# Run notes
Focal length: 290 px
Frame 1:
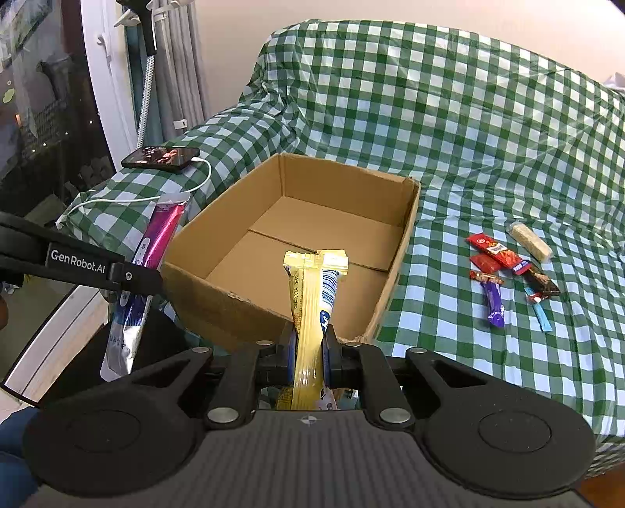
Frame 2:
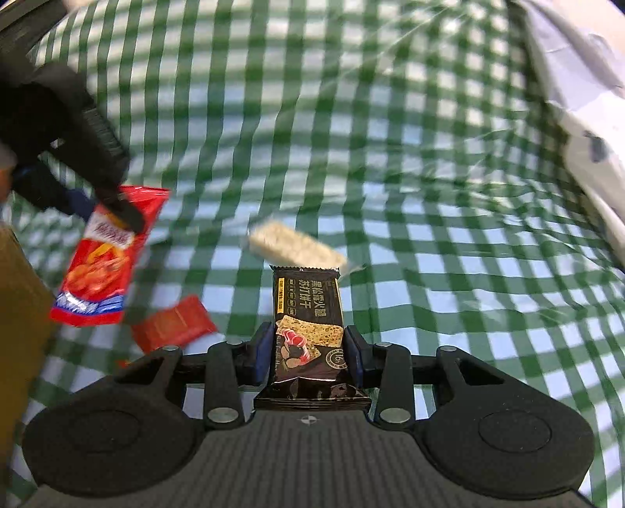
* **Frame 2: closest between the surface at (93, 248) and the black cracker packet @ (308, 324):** black cracker packet @ (308, 324)
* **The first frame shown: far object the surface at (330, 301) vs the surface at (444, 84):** surface at (444, 84)
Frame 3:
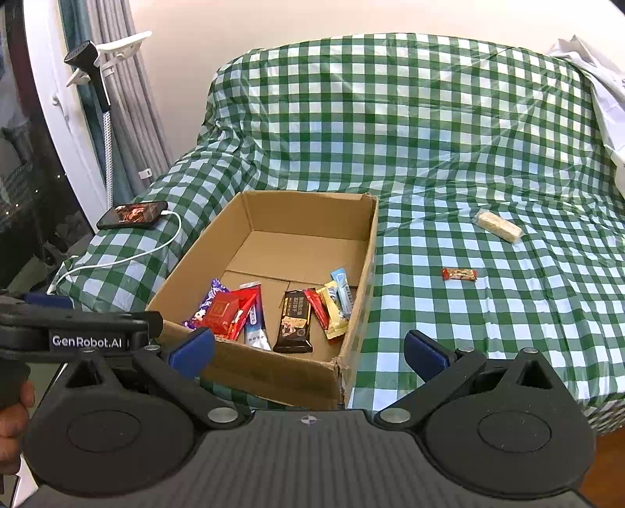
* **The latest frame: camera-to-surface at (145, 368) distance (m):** 0.073
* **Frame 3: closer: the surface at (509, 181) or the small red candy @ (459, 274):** small red candy @ (459, 274)
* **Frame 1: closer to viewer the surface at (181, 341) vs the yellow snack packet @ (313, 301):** yellow snack packet @ (313, 301)
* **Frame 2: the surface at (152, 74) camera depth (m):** 0.366
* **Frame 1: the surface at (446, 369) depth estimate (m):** 0.077
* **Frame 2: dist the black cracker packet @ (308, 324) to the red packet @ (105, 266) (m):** 0.149
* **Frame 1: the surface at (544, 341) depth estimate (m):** 0.351
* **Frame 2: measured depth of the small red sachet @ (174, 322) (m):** 0.256
